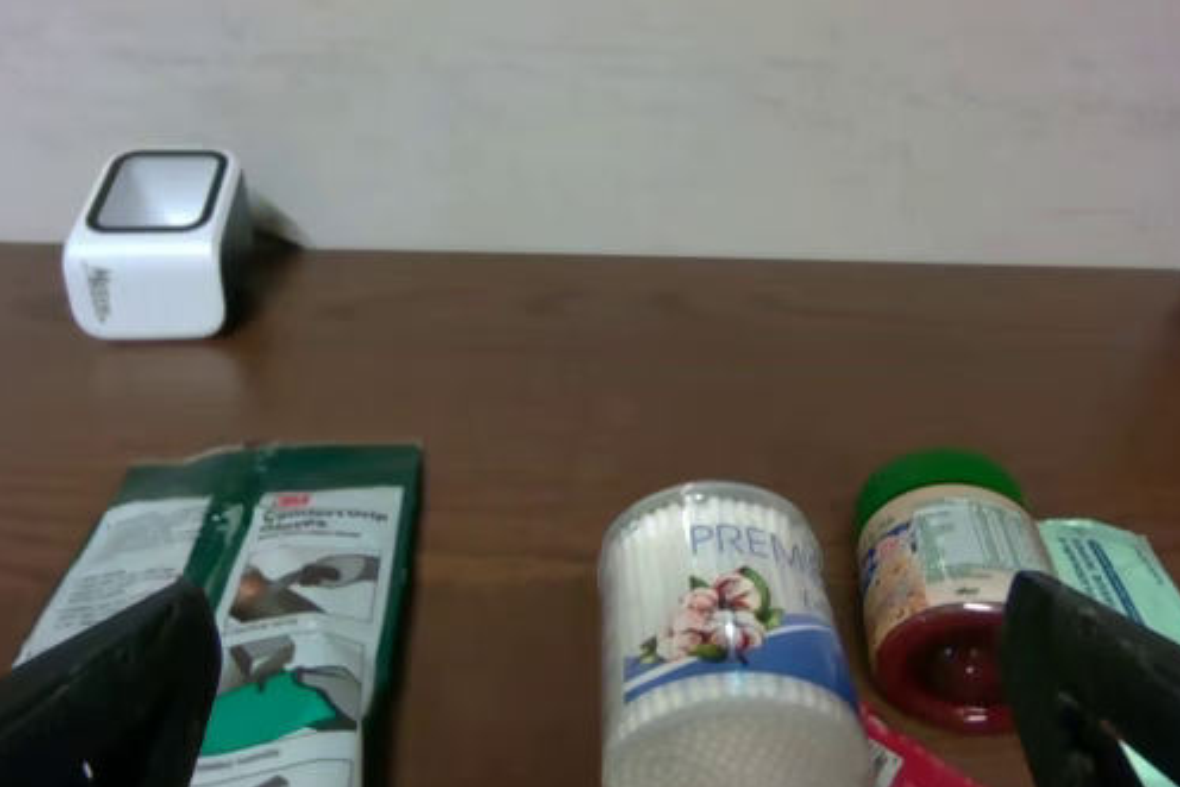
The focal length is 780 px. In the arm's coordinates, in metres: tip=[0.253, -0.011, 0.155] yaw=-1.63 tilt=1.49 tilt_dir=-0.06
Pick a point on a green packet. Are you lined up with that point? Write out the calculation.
Green packet: pixel (305, 595)
Where the gripper would land if lowered vertically: below the picture
Gap right in the picture ≈ -0.103 m
Gap up in the picture ≈ 0.138 m
Picture right, in the arm's axes = (cos(yaw), sin(yaw)) = (cos(-1.63), sin(-1.63)) = (-0.059, -0.998)
Picture up, in the arm's axes = (-sin(yaw), cos(yaw)) = (0.998, -0.059)
Move = gap right * picture right + gap up * picture up = -0.103 * (-0.059, -0.998) + 0.138 * (0.998, -0.059) = (0.144, 0.095) m
Goal = tip + move = (0.253, -0.011) + (0.144, 0.095) = (0.397, 0.084) m
Distance to move = sqrt(0.144^2 + 0.095^2) = 0.173 m
Lined up (within 0.02 m)? 0.173 >= 0.02, so no
